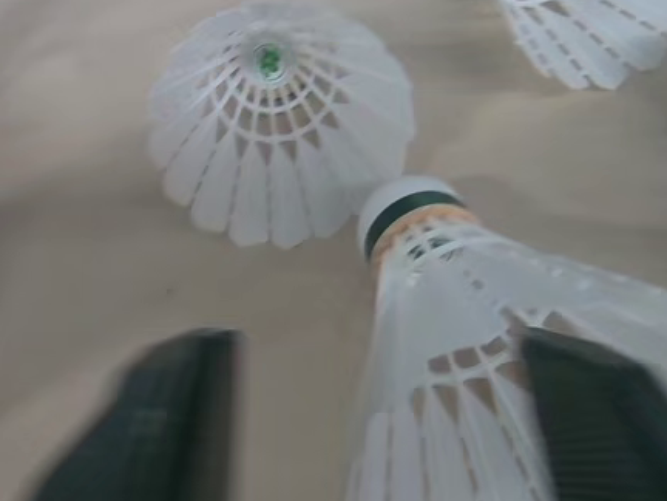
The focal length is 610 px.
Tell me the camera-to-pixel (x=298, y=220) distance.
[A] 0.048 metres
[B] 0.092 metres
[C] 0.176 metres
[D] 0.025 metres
C
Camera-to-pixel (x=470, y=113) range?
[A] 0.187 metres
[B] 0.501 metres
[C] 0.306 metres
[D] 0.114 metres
A
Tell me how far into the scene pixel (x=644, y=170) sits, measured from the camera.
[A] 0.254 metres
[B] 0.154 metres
B
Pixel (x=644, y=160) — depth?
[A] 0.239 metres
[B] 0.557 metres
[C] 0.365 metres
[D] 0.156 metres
D
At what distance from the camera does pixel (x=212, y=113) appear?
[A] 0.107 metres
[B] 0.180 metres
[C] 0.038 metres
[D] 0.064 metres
B
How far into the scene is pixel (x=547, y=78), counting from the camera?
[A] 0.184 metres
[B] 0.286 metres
A
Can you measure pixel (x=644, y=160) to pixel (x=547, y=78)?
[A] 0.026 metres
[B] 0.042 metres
B
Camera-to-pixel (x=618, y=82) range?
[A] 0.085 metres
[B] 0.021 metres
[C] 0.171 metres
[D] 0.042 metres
C
